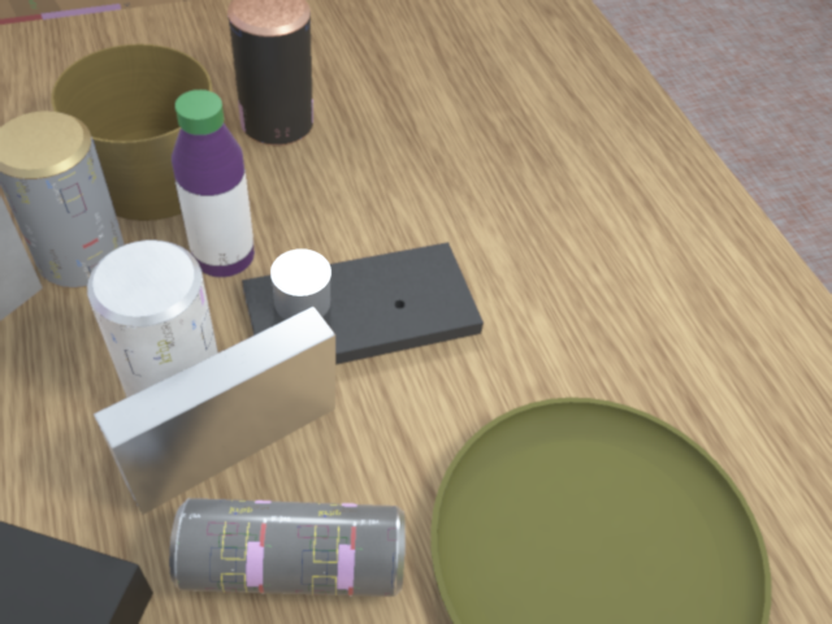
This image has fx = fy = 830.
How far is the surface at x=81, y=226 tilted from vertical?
0 deg
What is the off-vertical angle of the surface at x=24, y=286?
0 deg
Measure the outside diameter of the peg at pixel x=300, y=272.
4.2 centimeters
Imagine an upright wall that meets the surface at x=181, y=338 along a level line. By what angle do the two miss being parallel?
0 deg
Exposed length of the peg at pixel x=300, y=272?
3.5 centimeters
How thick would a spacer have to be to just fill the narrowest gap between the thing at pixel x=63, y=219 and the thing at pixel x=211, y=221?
5.1 centimeters
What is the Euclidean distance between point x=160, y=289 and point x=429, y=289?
22.2 centimeters
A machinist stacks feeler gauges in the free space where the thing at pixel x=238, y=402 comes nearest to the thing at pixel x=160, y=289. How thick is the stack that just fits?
1.8 centimeters
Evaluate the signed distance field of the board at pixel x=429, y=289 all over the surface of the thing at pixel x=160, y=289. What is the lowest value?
2.8 centimeters
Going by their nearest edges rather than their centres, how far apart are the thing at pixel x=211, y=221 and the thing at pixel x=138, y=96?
2.9 centimeters
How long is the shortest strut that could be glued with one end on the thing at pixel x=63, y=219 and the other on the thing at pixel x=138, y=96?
1.2 centimeters
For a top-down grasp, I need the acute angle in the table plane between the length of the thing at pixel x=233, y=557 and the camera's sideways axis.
0 deg
